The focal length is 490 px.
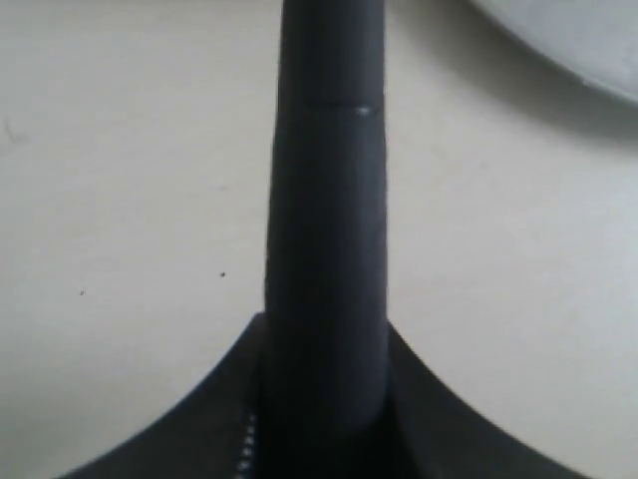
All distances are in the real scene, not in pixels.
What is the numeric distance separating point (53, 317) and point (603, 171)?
209 mm

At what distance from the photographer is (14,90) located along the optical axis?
0.181 metres

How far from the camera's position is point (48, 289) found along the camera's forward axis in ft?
0.536

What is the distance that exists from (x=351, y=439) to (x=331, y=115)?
48mm

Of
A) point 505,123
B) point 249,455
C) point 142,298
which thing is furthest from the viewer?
point 505,123

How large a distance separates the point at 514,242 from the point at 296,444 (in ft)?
0.466

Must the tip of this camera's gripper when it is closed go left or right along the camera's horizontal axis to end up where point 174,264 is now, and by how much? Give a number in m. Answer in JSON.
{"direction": "left", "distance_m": 0.051}

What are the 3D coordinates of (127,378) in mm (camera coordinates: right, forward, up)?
(-61, 158, -52)

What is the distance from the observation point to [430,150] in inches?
7.56

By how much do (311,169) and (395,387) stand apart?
3.7cm

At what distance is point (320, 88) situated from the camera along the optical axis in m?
0.079

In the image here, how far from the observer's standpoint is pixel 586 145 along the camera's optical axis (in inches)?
7.87

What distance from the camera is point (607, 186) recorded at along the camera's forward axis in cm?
19.6

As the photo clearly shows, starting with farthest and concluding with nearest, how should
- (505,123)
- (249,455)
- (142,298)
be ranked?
(505,123), (142,298), (249,455)

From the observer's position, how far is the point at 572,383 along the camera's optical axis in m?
0.173

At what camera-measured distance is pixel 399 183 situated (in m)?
0.187

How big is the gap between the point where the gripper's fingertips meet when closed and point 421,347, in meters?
0.063

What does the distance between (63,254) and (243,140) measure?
0.241ft

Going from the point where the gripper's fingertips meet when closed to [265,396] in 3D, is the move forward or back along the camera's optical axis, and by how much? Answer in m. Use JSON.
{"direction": "back", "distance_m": 0.041}

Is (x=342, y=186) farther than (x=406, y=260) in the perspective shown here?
No

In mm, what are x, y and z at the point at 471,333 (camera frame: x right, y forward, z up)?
(54, 174, -41)

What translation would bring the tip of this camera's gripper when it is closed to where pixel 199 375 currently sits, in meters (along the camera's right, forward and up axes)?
(-0.040, 0.041, -0.020)

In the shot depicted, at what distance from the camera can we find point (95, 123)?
0.592 feet

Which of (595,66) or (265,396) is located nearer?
(265,396)

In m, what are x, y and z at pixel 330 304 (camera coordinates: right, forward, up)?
(0.002, 0.075, -0.013)

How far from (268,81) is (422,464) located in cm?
16.0
